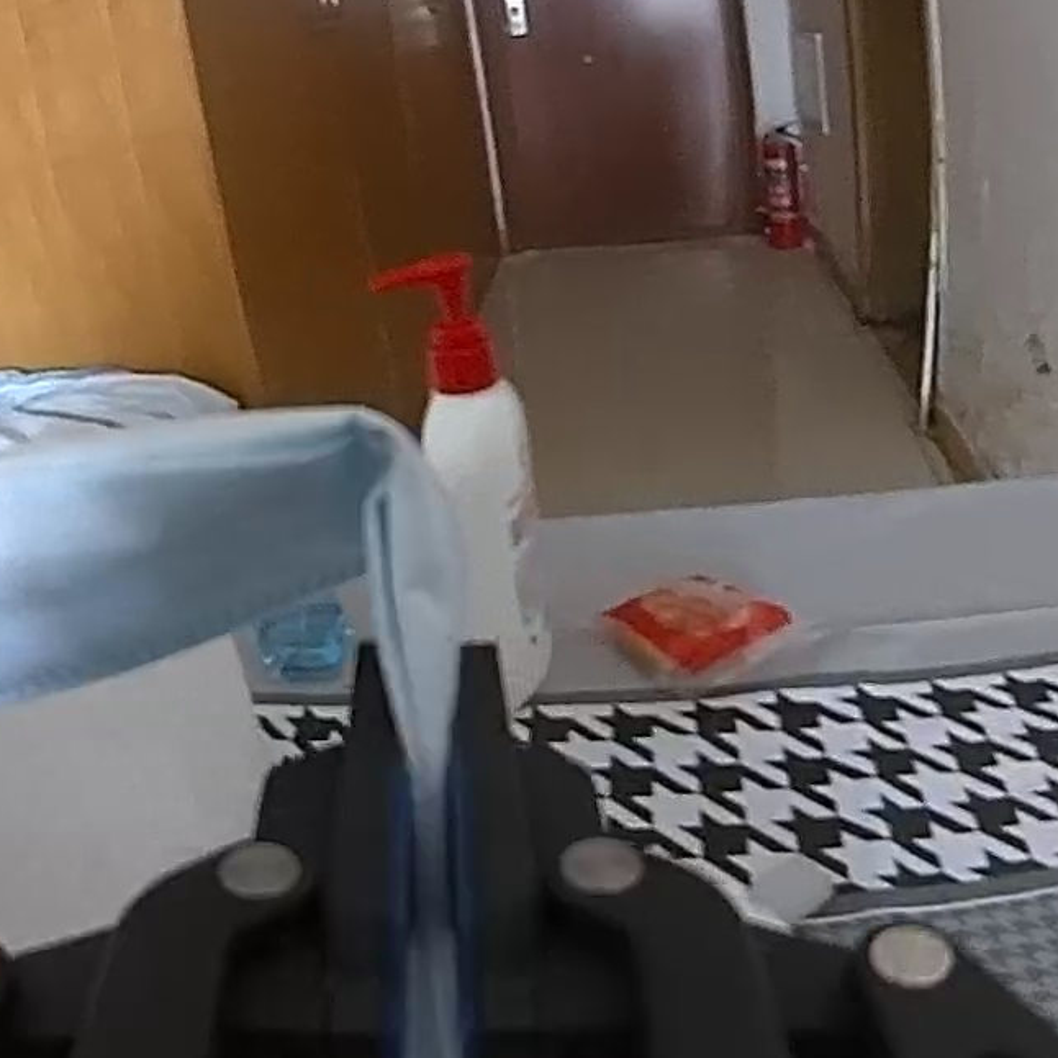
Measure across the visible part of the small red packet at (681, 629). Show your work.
Actual size ≈ 6.9 cm
Endpoints: (625, 650), (769, 599)
Apparent size = √((769 − 625)² + (650 − 599)²) = 153 px
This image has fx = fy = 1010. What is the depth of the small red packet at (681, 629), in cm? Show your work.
Distance = focal length × actual size ÷ apparent size = 1010 × 6.9 ÷ 153 = 45.5 cm
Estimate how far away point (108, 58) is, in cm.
138.4
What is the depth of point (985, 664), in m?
0.393
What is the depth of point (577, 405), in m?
2.553
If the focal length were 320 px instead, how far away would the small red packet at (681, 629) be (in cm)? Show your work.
Distance = focal length × actual size ÷ apparent size = 320 × 6.9 ÷ 153 = 14.4 cm
